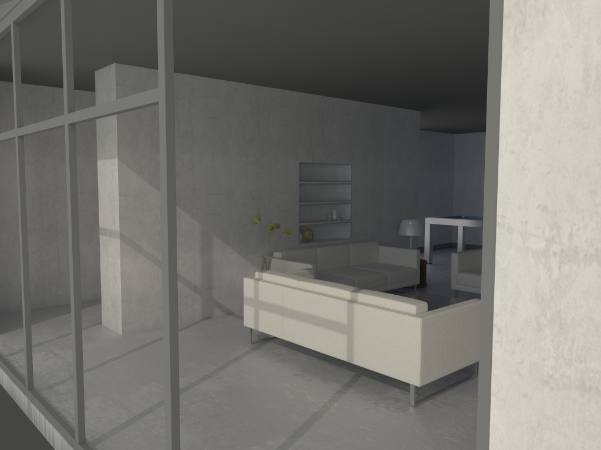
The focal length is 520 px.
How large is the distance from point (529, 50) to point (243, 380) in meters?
3.31

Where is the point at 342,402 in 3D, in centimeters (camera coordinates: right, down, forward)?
(27, 116, 338)

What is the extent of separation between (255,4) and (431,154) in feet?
27.1

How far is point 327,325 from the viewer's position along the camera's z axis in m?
3.84

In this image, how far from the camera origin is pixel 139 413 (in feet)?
10.5

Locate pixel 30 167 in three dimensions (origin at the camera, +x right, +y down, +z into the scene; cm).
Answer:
(-299, -63, 576)

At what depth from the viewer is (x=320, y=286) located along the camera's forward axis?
3.97 meters

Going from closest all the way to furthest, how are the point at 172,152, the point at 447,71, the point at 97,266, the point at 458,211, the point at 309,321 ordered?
1. the point at 172,152
2. the point at 309,321
3. the point at 447,71
4. the point at 97,266
5. the point at 458,211

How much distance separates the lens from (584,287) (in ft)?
2.71

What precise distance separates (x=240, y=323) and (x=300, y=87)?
8.78 feet

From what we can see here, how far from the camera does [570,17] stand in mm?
822

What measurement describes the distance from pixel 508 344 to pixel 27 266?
3279 mm

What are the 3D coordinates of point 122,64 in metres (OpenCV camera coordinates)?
(-1.61, -1.46, 4.73)

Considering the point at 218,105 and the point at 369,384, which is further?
the point at 218,105

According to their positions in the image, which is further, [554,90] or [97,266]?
[97,266]

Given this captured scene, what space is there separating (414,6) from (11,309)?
5155 millimetres

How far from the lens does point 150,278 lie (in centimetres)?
504

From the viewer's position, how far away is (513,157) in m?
0.90

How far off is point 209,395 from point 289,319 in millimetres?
929

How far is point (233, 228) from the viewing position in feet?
18.5

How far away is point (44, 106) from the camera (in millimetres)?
5820

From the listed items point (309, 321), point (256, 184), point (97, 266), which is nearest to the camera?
point (309, 321)

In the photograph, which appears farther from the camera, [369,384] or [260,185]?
[260,185]
